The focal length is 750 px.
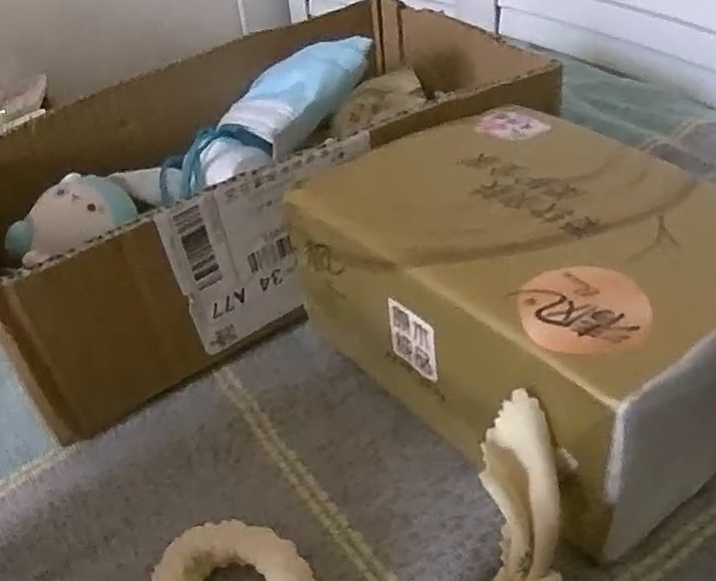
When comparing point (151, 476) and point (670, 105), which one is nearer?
point (151, 476)

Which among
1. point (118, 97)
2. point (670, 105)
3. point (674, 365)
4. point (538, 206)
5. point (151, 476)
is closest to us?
point (674, 365)

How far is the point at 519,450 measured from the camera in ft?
0.497

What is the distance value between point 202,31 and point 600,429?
3.043 feet

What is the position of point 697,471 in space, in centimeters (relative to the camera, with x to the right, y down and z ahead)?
(8.5, 4.4, 17.0)

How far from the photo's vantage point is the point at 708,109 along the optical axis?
371 millimetres

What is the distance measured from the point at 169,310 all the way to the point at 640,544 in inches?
6.18

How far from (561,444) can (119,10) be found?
89.6cm

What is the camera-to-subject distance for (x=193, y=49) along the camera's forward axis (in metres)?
0.950

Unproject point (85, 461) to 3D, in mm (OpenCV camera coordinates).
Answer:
(-92, 52, 231)

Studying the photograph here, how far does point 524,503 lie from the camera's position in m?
0.150

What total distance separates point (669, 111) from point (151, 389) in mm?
296

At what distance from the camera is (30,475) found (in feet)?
0.759

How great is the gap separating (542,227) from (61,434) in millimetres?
164

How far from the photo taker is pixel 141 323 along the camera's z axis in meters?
0.229

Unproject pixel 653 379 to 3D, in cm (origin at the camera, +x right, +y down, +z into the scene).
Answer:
(5.8, 1.7, 13.8)

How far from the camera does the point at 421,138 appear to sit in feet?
0.776

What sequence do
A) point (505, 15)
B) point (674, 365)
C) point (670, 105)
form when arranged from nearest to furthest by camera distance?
point (674, 365) < point (670, 105) < point (505, 15)

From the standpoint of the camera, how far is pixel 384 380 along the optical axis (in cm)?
22.2

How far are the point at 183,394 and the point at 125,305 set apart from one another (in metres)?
0.042

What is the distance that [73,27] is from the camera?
0.851m

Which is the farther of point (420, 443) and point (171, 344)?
point (171, 344)

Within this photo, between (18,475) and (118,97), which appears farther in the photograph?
(118,97)
